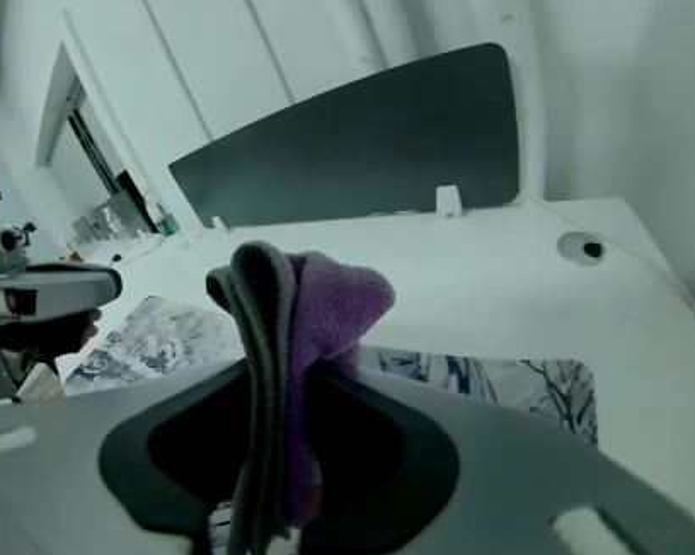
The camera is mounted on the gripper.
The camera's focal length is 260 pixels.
[request] Straight-line distance, the spot at pixel <344, 147> to the spot at pixel <280, 33>? (Unit: cm)
[reply] 30.2 cm
[request] What is the distance between the spot at pixel <425, 126> and the spot at pixel <319, 109>, measured point to point? (Unit: cm)
[reply] 17.0 cm
[request] Need to know if the spot at pixel <425, 126> is further from the camera than the spot at pixel <324, 57>. Answer yes or no.
[reply] no
[request] How far away from the viewer does the spot at pixel <445, 160> sit? (Unit: cm)
[reply] 37.6 cm
[request] The spot at pixel <344, 147> is how far from the camera? (Unit: cm)
[reply] 40.7 cm
